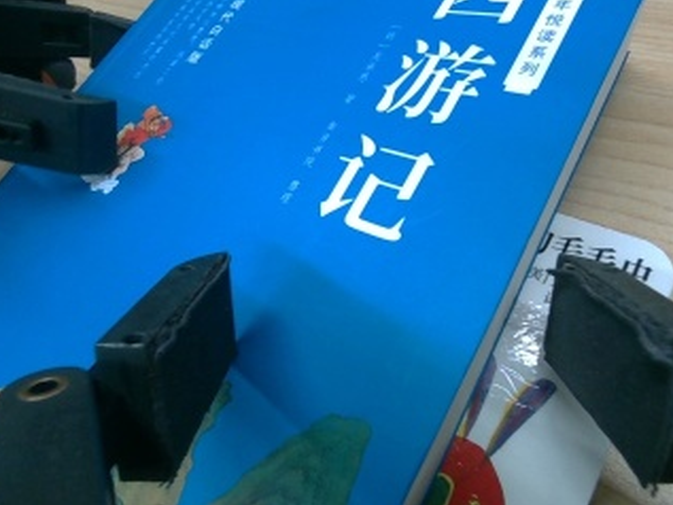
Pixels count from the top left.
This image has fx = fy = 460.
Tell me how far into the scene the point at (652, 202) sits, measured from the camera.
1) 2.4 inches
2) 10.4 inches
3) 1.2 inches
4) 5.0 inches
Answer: 4) 5.0 inches
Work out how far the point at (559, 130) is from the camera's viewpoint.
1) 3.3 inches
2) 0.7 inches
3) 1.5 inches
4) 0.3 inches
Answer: 1) 3.3 inches
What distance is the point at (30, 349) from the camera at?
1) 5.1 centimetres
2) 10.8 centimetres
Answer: 2) 10.8 centimetres
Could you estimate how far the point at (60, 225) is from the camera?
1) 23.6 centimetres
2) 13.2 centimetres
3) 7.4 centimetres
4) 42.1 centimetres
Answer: 2) 13.2 centimetres
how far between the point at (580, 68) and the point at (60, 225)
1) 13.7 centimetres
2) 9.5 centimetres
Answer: 1) 13.7 centimetres
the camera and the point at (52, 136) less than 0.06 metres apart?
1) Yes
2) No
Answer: 2) No
